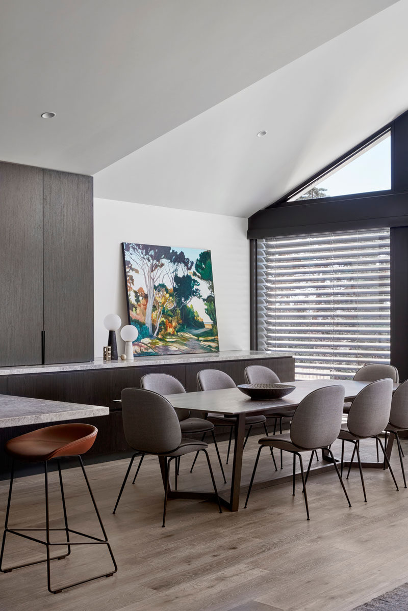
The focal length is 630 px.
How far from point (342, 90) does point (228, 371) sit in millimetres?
3304

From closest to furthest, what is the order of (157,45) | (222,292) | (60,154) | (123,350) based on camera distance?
(157,45) → (60,154) → (123,350) → (222,292)

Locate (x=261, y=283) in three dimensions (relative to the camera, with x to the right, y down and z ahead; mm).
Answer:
(802, -303, 8859)

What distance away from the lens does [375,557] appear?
3.45 metres

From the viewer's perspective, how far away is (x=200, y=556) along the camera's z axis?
3488mm

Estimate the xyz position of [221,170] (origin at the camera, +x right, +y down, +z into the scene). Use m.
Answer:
(0.20, -1.59, 7.42)

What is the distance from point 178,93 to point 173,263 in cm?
294

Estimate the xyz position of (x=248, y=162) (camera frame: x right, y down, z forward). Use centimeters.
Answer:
(52, -169, 747)

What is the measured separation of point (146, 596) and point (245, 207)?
20.4 feet

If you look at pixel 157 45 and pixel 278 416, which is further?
pixel 278 416

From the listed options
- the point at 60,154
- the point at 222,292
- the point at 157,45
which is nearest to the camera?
the point at 157,45

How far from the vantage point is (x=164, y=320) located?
743 centimetres

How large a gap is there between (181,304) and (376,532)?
4227 millimetres

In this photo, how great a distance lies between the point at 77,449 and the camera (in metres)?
3.14

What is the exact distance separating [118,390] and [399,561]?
323cm

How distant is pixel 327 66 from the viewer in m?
6.26

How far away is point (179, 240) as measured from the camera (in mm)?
7793

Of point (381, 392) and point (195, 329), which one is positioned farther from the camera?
point (195, 329)

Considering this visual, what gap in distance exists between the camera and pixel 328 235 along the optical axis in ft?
26.8

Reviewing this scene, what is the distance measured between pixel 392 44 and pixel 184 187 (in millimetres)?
2674

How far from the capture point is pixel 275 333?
871 centimetres

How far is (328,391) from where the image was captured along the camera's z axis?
4.36m

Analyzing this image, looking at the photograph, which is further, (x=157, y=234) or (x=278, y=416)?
(x=157, y=234)
